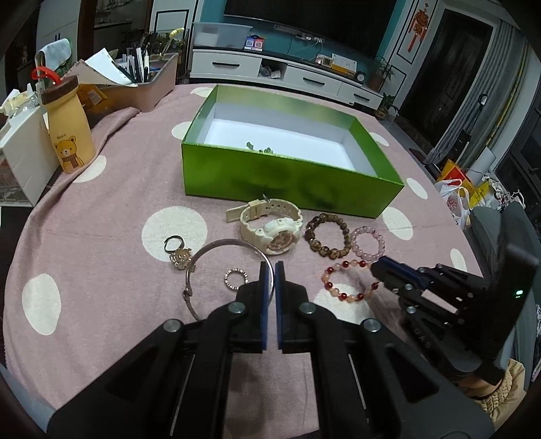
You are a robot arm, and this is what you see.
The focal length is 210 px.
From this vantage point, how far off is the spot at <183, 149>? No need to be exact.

About 18 centimeters.

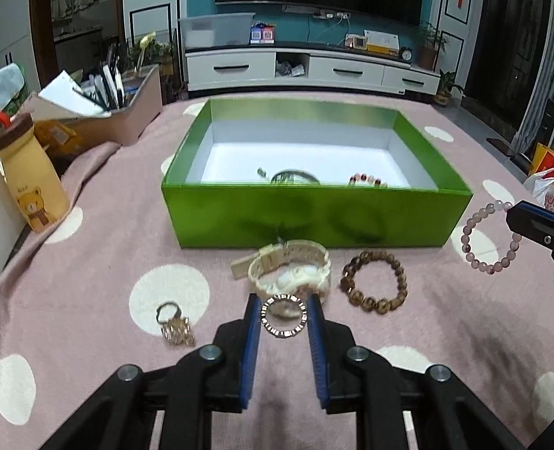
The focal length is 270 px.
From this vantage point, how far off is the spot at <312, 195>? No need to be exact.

About 21 centimeters.

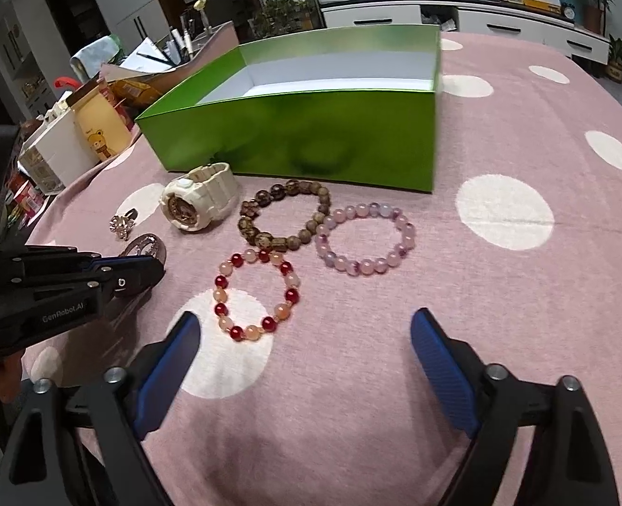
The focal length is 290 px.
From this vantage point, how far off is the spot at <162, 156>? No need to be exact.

About 27 centimeters.

